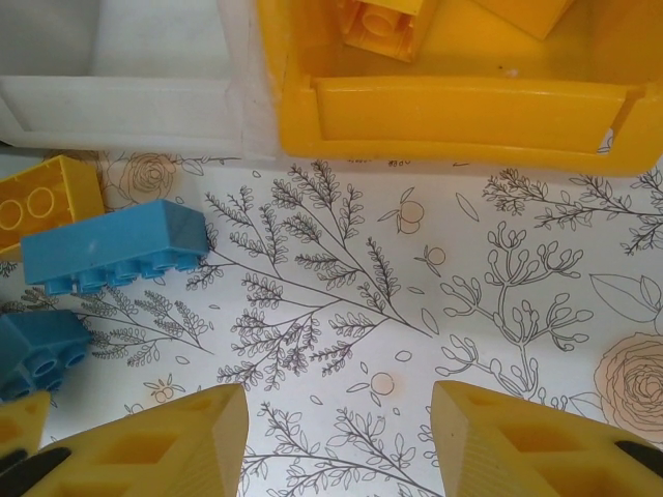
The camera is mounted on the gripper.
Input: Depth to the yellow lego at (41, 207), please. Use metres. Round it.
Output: 0.17 m
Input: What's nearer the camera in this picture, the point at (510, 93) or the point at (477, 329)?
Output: the point at (510, 93)
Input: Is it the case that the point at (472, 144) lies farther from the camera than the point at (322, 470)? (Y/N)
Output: N
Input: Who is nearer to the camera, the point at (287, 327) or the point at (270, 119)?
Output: the point at (270, 119)
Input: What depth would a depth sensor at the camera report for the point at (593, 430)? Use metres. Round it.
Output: 0.07 m
